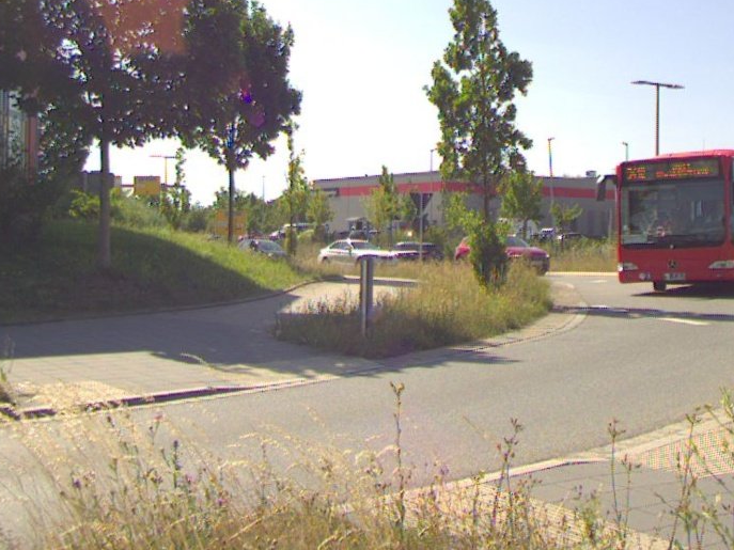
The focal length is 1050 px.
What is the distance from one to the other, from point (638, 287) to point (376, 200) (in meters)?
57.0

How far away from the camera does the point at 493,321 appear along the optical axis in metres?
15.5

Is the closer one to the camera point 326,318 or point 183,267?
point 326,318

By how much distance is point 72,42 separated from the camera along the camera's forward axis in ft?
53.5

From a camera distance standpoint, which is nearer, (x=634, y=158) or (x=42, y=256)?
(x=42, y=256)

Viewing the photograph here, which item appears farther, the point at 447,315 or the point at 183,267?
the point at 183,267

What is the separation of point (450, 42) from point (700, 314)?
739 cm

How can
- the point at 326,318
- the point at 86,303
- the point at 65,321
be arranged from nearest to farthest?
the point at 326,318
the point at 65,321
the point at 86,303

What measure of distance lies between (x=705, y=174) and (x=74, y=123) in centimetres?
1307

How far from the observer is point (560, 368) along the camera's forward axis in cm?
1077

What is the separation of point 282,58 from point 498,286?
16.7 m

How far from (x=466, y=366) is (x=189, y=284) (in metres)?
9.42

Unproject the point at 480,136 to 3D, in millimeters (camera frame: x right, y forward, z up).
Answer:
(2201, 20645, 2615)

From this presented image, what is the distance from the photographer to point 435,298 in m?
15.6

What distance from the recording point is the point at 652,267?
22913mm

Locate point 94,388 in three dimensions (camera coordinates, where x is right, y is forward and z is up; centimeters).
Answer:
(-249, 954, -99)

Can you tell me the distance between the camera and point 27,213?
21508 mm

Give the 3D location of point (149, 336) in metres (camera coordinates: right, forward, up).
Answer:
(-2.71, 12.97, -0.74)

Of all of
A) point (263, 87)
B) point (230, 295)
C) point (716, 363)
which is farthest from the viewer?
point (263, 87)

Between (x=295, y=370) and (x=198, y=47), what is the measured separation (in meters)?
8.58

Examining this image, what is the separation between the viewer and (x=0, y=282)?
1662 centimetres

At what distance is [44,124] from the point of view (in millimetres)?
47163

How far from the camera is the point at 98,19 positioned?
54.2 ft
